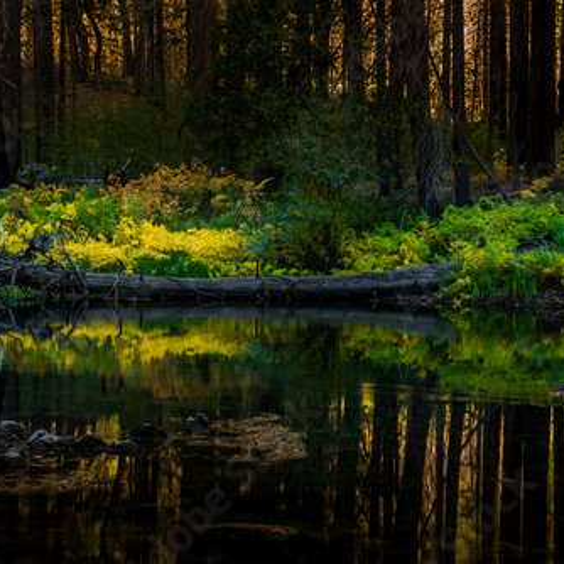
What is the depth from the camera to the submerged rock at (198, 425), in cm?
709.8
